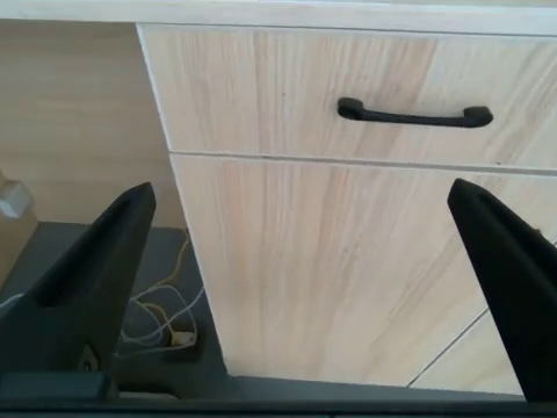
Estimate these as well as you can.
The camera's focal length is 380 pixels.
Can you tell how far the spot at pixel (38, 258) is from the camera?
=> 126.3cm
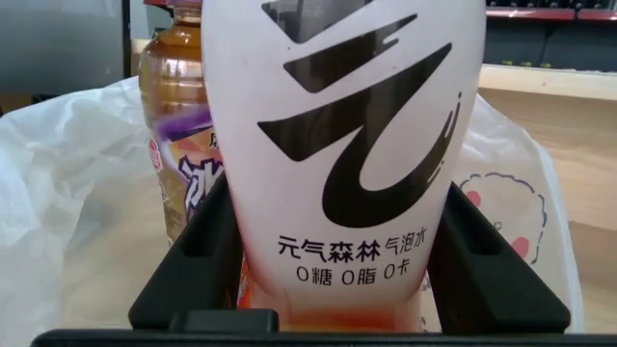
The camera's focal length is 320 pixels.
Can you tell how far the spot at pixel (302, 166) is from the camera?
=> 6.3cm
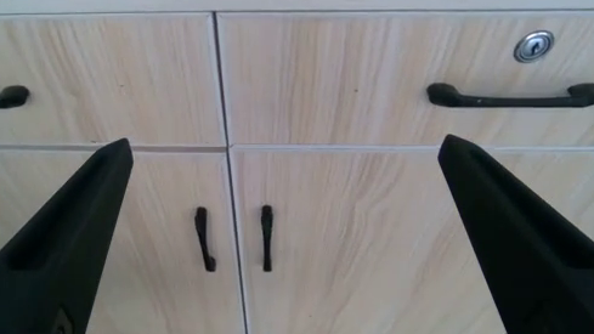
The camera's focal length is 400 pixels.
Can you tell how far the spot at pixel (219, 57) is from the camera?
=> 29.4cm
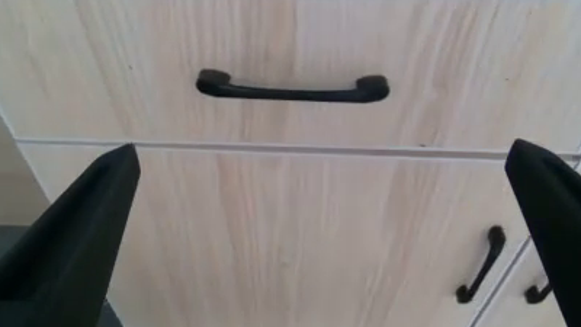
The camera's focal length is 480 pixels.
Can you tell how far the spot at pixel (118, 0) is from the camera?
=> 29.5cm
